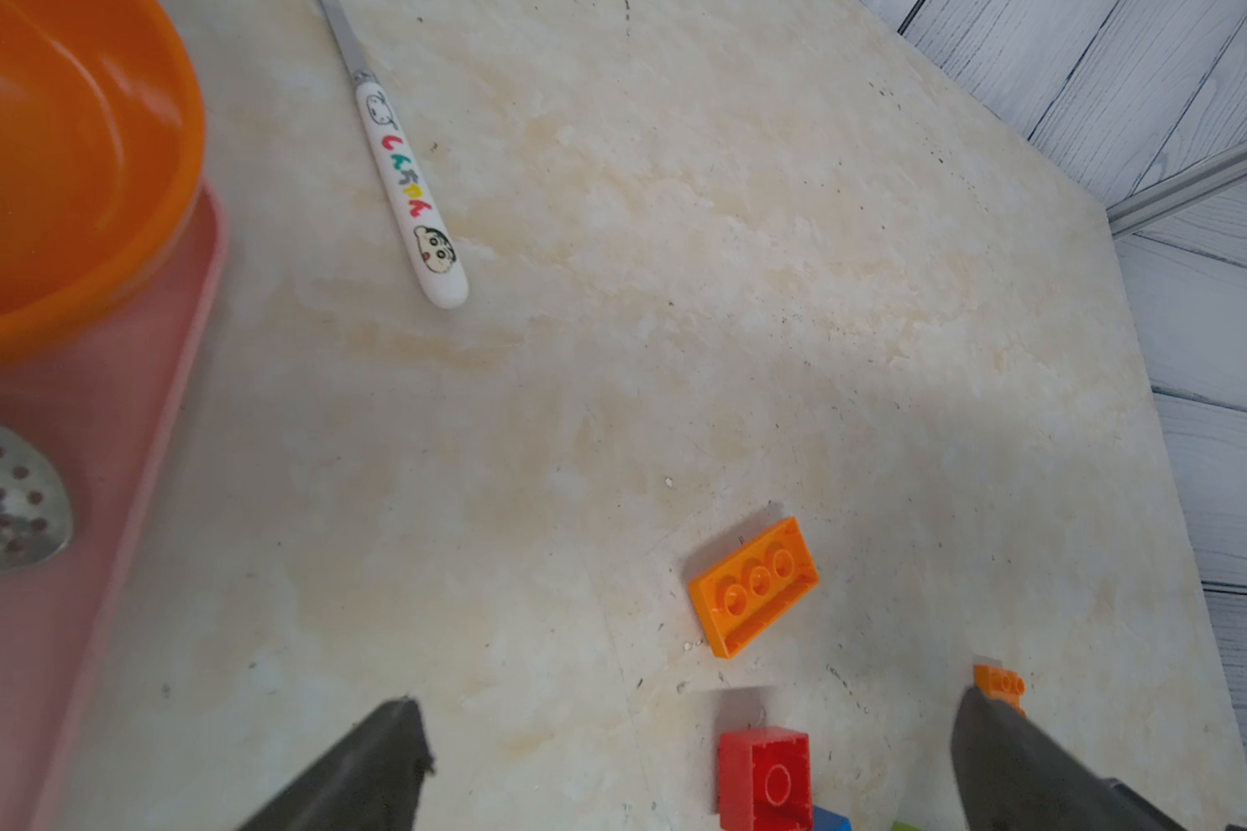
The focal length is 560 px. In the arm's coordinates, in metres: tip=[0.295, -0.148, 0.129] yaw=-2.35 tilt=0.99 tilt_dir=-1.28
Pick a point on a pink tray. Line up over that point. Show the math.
Pink tray: pixel (69, 562)
Where the gripper would land: (469, 671)
Offset right in the picture ≈ -0.101 m
Offset up in the picture ≈ 0.028 m
Picture right, in the arm's axes = (cos(yaw), sin(yaw)) = (cos(-2.35), sin(-2.35)) = (-0.703, -0.711)
Picture up, in the arm's axes = (-sin(yaw), cos(yaw)) = (0.711, -0.703)
Move = offset right × picture right + offset up × picture up = -0.101 × (-0.703, -0.711) + 0.028 × (0.711, -0.703) = (0.091, 0.052) m
Target = tip + move = (0.295, -0.148) + (0.091, 0.052) = (0.386, -0.096) m
Length of the move = √(0.091² + 0.052²) = 0.105 m
Lined up before moving (within 0.02 m)? 0.105 ≥ 0.02, so no
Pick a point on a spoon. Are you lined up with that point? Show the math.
Spoon: pixel (413, 186)
Where the gripper would land: (469, 671)
Offset right in the picture ≈ -0.043 m
Offset up in the picture ≈ 0.153 m
Picture right, in the arm's axes = (cos(yaw), sin(yaw)) = (cos(-2.35), sin(-2.35)) = (-0.703, -0.711)
Picture up, in the arm's axes = (-sin(yaw), cos(yaw)) = (0.711, -0.703)
Move = offset right × picture right + offset up × picture up = -0.043 × (-0.703, -0.711) + 0.153 × (0.711, -0.703) = (0.139, -0.077) m
Target = tip + move = (0.295, -0.148) + (0.139, -0.077) = (0.434, -0.225) m
Length of the move = √(0.139² + (-0.077)²) = 0.159 m
Lined up (within 0.02 m)? 0.159 ≥ 0.02, so no
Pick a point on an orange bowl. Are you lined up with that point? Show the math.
Orange bowl: pixel (8, 126)
Where the gripper would land: (469, 671)
Offset right in the picture ≈ -0.136 m
Offset up in the picture ≈ 0.127 m
Picture right, in the arm's axes = (cos(yaw), sin(yaw)) = (cos(-2.35), sin(-2.35)) = (-0.703, -0.711)
Picture up, in the arm's axes = (-sin(yaw), cos(yaw)) = (0.711, -0.703)
Move = offset right × picture right + offset up × picture up = -0.136 × (-0.703, -0.711) + 0.127 × (0.711, -0.703) = (0.186, 0.007) m
Target = tip + move = (0.295, -0.148) + (0.186, 0.007) = (0.481, -0.141) m
Length of the move = √(0.186² + 0.007²) = 0.186 m
Lined up (within 0.02 m)? 0.186 ≥ 0.02, so no
